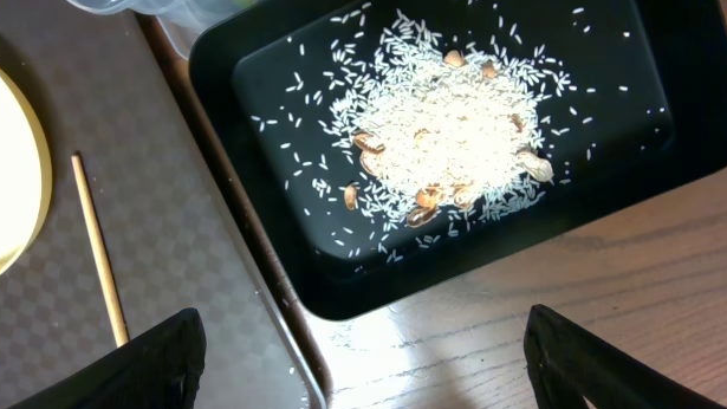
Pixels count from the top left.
**Question:** Next: the spot at (11, 335) or the spot at (207, 101), which is closer to the camera?
**Answer:** the spot at (207, 101)

**Question:** Please tell me whether the spot at (442, 371) or the spot at (211, 95) is farther from the camera.
**Answer:** The spot at (442, 371) is the farther one.

**Question:** What is the distance between the spot at (211, 95) and the spot at (11, 335), measured point to point?
**Answer:** Estimated: 25.5 centimeters.

**Question:** How far from the spot at (705, 313) is the spot at (371, 56)?
**Answer:** Estimated: 29.2 centimeters.

**Question:** At what distance from the camera does the spot at (445, 228) appear?
**Answer:** Around 26.4 centimeters.

**Question:** I want to know how far the spot at (371, 56) is from the camera.
**Answer:** It's 24.3 centimeters away.

**Question:** How far off is the spot at (705, 313) from whoever took this picture?
**Answer:** 27.2 centimeters.

